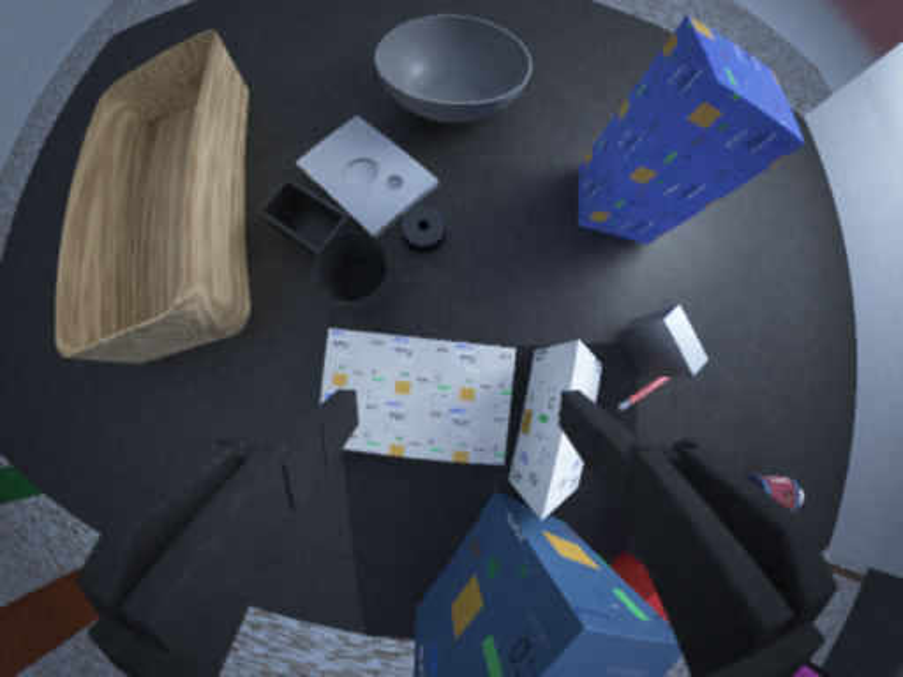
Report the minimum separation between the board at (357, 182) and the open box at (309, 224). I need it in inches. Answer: Around 0.2in
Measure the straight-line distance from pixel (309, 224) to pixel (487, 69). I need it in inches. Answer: Around 11.5in
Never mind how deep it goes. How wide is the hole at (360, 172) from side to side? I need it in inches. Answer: Around 1.5in
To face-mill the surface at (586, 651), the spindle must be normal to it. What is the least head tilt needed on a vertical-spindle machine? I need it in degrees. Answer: Around 0°
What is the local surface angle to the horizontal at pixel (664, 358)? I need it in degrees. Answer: Around 90°
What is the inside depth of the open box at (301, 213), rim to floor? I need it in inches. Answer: Around 1.5in
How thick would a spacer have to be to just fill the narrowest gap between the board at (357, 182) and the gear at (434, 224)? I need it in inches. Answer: Around 0.3in
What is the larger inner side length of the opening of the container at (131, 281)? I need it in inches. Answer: Around 14.3in
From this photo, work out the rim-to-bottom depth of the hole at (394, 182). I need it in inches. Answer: Around 0.3in
